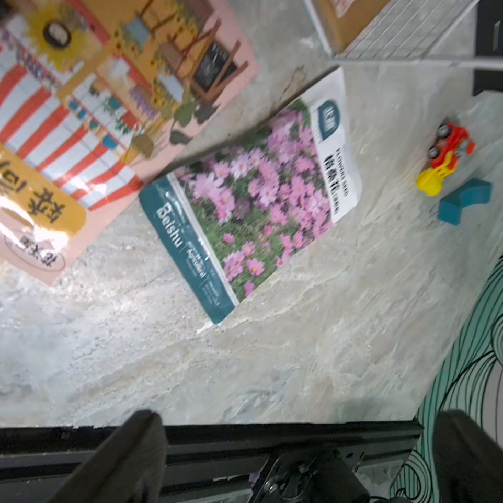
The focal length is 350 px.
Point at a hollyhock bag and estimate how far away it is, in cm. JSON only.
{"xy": [237, 211], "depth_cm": 25.5}
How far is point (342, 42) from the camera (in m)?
0.248
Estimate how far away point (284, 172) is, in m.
0.272
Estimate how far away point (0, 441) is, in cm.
20.6
